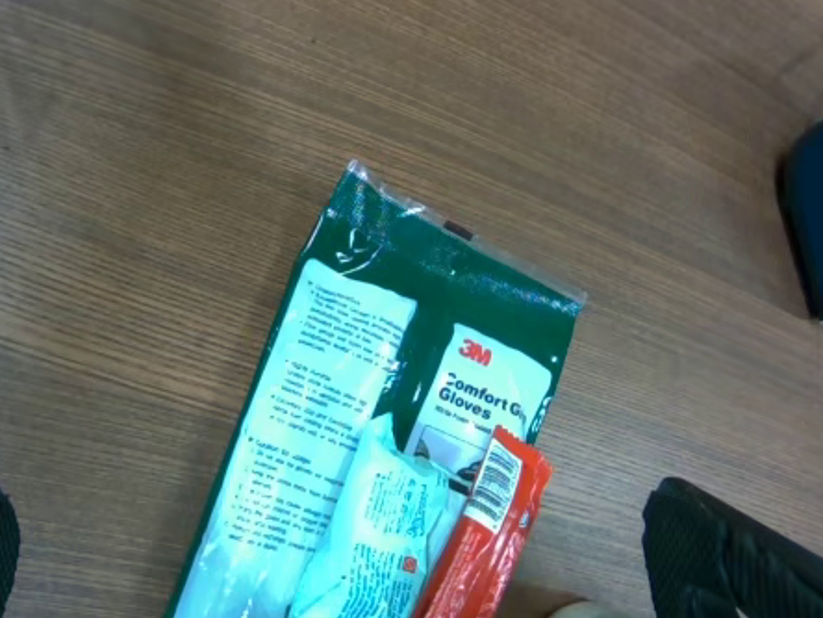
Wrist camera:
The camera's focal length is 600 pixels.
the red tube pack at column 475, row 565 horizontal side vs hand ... right
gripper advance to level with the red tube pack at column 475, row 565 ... 8.3 centimetres
